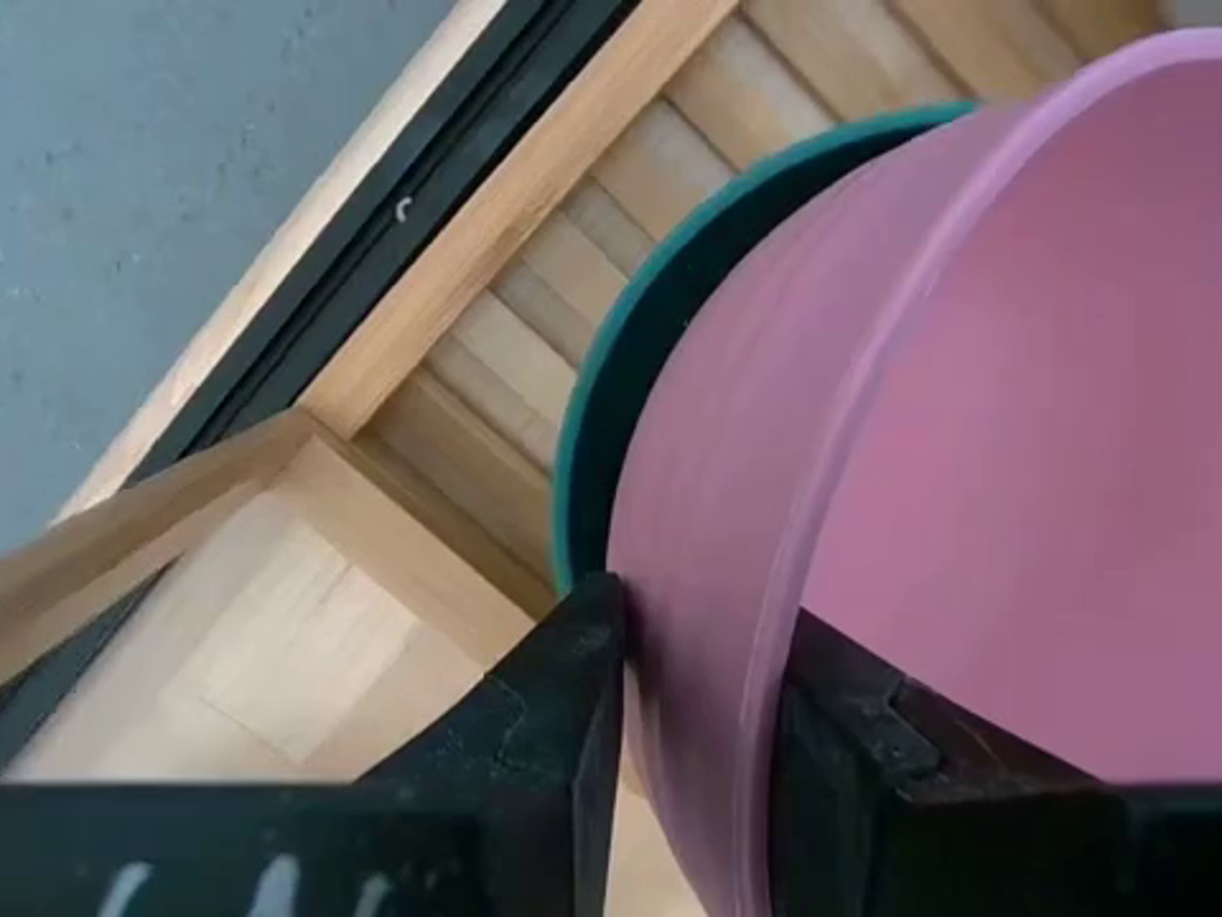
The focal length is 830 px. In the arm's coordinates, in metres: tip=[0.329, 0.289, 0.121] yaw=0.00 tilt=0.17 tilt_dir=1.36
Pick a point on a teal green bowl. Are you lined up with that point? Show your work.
Teal green bowl: pixel (772, 189)
Where the gripper would land: (688, 609)
Offset right in the image ≈ 0.023 m
Offset up in the image ≈ 0.063 m
Image right, in the arm's axes = (cos(yaw), sin(yaw)) = (cos(0.00), sin(0.00)) = (1.000, 0.000)
Image up, in the arm's axes = (-sin(yaw), cos(yaw)) = (0.000, 1.000)
Move = offset right × image right + offset up × image up = 0.023 × (1.000, 0.000) + 0.063 × (0.000, 1.000) = (0.023, 0.063) m
New position = tip + move = (0.329, 0.289) + (0.023, 0.063) = (0.352, 0.352) m
Distance to move = √(0.023² + 0.063²) = 0.067 m
Lined up (within 0.02 m)? 0.067 ≥ 0.02, so no
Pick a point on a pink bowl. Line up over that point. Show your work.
Pink bowl: pixel (1004, 436)
Where the gripper would land: (688, 609)
Offset right in the image ≈ 0.070 m
Offset up in the image ≈ 0.015 m
Image right, in the arm's axes = (cos(yaw), sin(yaw)) = (cos(0.00), sin(0.00)) = (1.000, 0.000)
Image up, in the arm's axes = (-sin(yaw), cos(yaw)) = (0.000, 1.000)
Move = offset right × image right + offset up × image up = 0.070 × (1.000, 0.000) + 0.015 × (0.000, 1.000) = (0.070, 0.015) m
New position = tip + move = (0.329, 0.289) + (0.070, 0.015) = (0.399, 0.304) m
Distance to move = √(0.070² + 0.015²) = 0.072 m
Lined up to begin with (within 0.02 m)? 0.072 ≥ 0.02, so no
